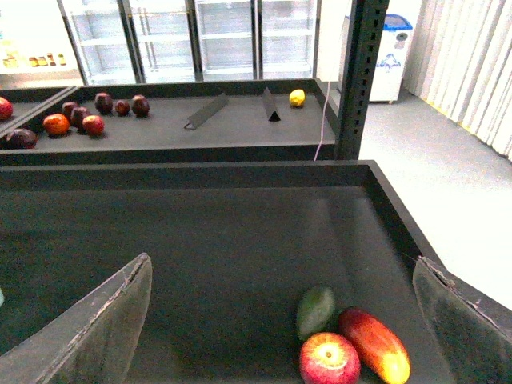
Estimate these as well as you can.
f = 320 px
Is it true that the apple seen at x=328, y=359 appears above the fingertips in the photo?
no
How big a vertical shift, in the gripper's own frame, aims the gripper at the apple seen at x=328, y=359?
down: 12.7 inches
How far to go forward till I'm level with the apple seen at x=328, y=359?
6.9 inches
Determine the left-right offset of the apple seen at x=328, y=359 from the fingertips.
right: 3.4 inches
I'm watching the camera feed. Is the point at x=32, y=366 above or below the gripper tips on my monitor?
below
